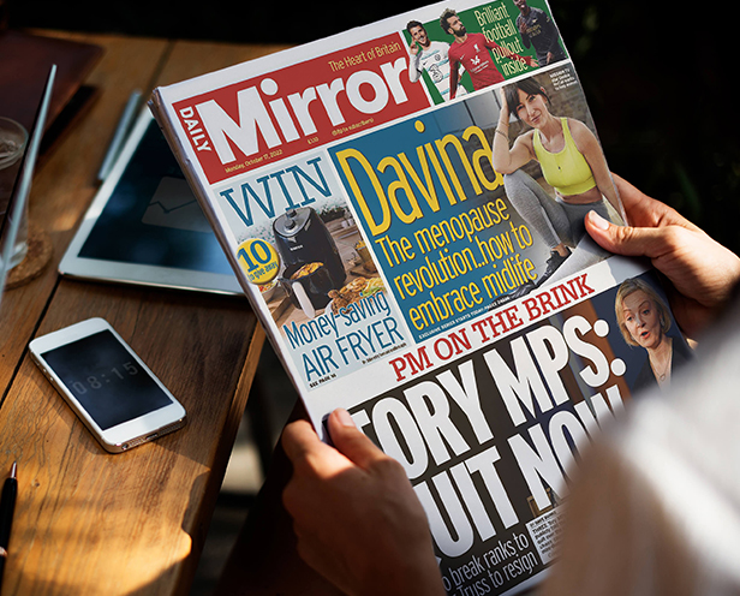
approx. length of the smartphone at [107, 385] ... 4.5 inches
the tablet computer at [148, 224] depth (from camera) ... 31.0 inches
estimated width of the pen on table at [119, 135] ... 0.4 inches
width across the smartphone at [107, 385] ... 2.5 inches
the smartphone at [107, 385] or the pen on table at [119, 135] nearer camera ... the smartphone
